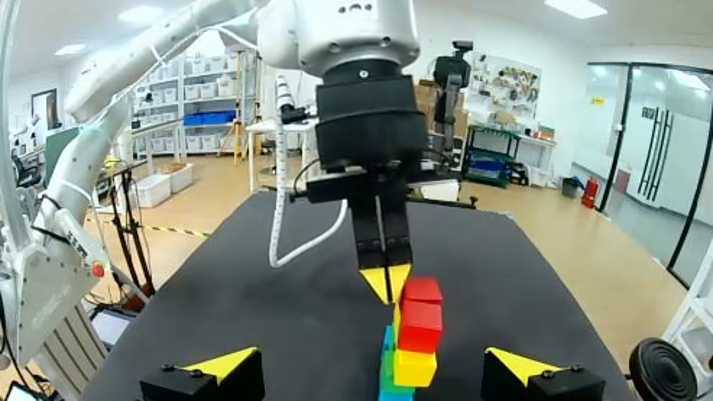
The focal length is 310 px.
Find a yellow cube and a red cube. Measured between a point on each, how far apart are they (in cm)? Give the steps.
Yellow cube: pixel (414, 368), depth ≈ 22.5 cm
Red cube: pixel (421, 317), depth ≈ 22.7 cm
Offset in the image plane ≈ 4.2 cm
Depth offset = 22.7 - 22.5 = 0.2 cm
Distance = sqrt(offset in the image plane^2 + depth offset^2) = sqrt(4.2^2 + 0.2^2) = 4.2 cm
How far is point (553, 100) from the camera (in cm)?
385.1
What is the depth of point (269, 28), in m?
0.220
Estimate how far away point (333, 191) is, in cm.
23.2
